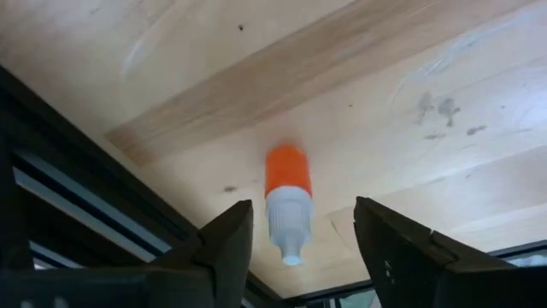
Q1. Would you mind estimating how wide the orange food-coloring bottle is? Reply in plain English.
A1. Roughly 0.017m.

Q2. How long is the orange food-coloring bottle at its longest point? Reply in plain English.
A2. Best guess, 0.049m.

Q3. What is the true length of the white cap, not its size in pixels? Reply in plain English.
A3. About 0.028m, I think.

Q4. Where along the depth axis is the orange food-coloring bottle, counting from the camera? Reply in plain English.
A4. Estimated at 0.111m.

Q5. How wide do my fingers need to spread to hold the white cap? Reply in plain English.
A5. I'd put it at 0.015m.

